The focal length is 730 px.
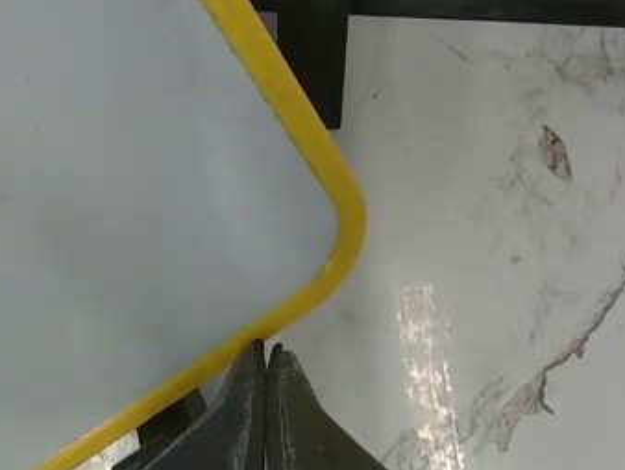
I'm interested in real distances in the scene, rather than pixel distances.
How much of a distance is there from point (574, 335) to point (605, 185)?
35 millimetres

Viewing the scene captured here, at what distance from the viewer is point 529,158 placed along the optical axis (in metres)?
0.169

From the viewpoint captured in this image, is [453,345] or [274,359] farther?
[453,345]

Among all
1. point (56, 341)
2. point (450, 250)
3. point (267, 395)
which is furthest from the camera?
point (450, 250)

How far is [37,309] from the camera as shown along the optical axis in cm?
14.1

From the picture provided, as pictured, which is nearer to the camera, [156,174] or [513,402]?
[156,174]

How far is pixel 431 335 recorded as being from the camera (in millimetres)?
171

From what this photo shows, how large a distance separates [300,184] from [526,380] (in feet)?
0.250

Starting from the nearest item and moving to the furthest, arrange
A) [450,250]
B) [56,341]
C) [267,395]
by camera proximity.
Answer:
[267,395]
[56,341]
[450,250]

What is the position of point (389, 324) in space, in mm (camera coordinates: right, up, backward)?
(18, -21, -171)

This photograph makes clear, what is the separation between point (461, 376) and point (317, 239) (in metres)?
0.056

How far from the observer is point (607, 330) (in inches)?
6.74

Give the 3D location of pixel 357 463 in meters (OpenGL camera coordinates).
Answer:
(0.006, -0.028, -0.089)

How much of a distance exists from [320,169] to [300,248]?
17 millimetres

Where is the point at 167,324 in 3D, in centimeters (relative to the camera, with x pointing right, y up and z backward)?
(-2.9, -1.8, -14.5)

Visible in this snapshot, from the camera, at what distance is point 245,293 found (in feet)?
0.475

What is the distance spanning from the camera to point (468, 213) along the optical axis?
0.170m

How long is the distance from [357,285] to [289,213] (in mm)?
37

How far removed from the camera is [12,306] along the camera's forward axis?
0.140 meters

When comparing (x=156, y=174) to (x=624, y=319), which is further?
(x=624, y=319)

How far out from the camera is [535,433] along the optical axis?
0.566 ft

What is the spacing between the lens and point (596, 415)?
0.172 m

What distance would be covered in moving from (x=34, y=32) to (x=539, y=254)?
0.386ft
